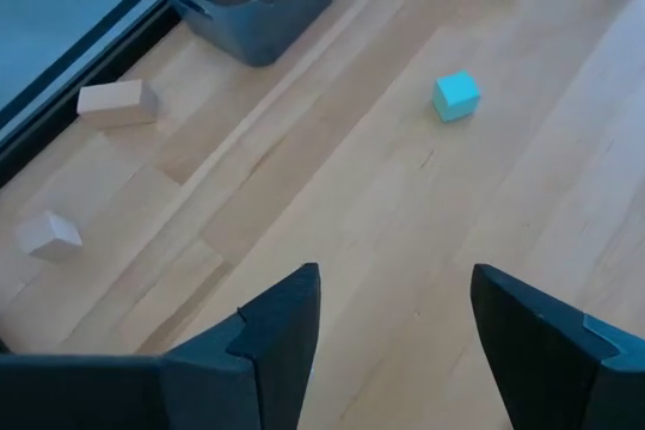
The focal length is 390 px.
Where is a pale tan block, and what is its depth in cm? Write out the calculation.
Position in the image: (120, 103)
Endpoints: (114, 82), (120, 126)
Size in pixels = √((120 − 114)² + (126 − 82)²) = 44 px
Real size ≈ 4.1 cm
Distance = focal length × real size / size in pixels = 390 × 4.1 / 44 = 36.3 cm
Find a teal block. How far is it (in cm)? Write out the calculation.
Position in the image: (456, 91)
Endpoints: (433, 104), (477, 88)
Size in pixels = √((477 − 433)² + (104 − 88)²) = 47 px
Real size ≈ 4.0 cm
Distance = focal length × real size / size in pixels = 390 × 4.0 / 47 = 33.2 cm
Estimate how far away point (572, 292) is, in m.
0.308
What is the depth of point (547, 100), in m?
0.368
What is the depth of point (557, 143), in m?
0.353
